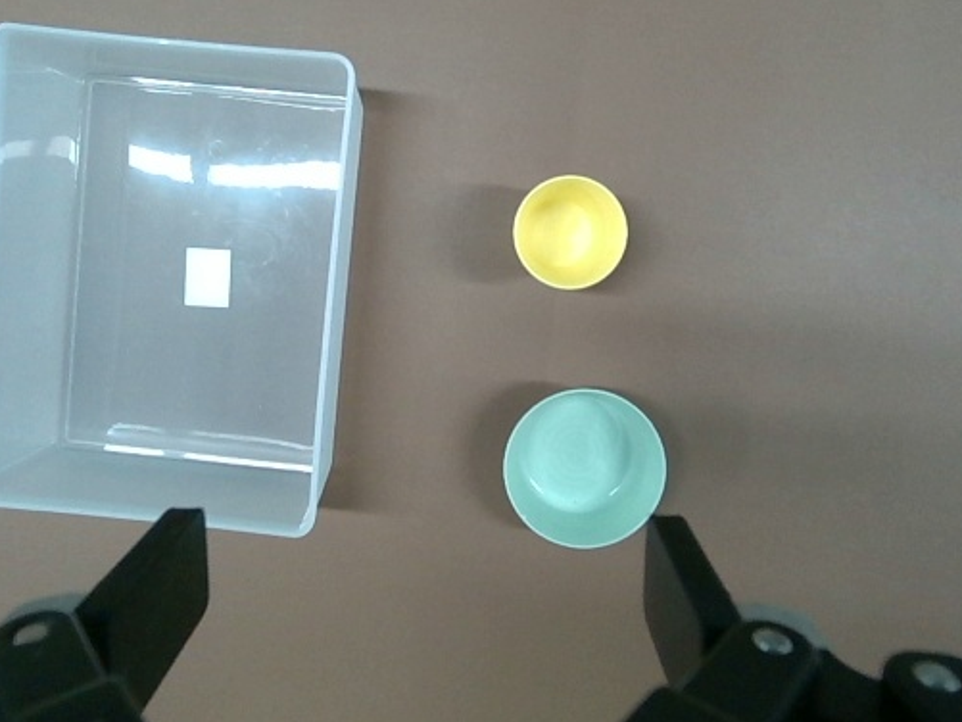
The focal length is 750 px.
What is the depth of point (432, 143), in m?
0.586
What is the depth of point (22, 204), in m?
0.525
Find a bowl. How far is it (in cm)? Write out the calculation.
Position in the image: (586, 469)
Opposite edges: (502, 468), (667, 468)
Size in the image = 667 - 502 = 165 px
True size: about 12.7 cm
Distance = focal length * true size / size in the image = 750 * 12.7 / 165 = 57.7 cm
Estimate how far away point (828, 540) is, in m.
0.599
